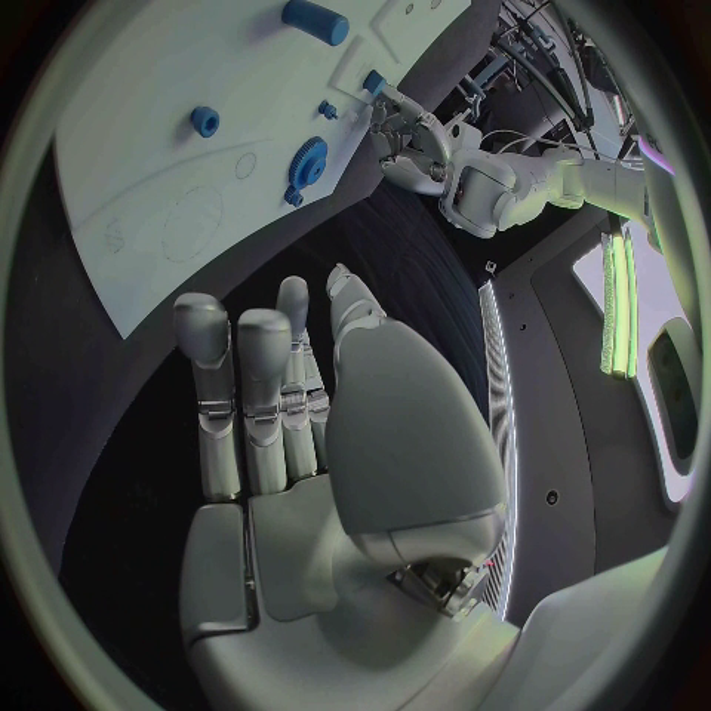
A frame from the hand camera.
In terms of distance to the camera, between pixel (496,252) and pixel (191,200) the larger belongs to pixel (496,252).
Relative to the camera, pixel (424,288) sits at a depth of 1.5 m.
Of pixel (514,400) and pixel (485,274), the one sitting further away is pixel (485,274).
Seen from the camera, pixel (376,222) lies at a depth of 1.3 m.
The 3D distance between pixel (496,252) and pixel (499,273) comes to 0.3 m.
In camera coordinates, pixel (499,273) has a depth of 2.7 m.
The direct distance between pixel (376,222) and pixel (485,274) works out to 2.5 m.
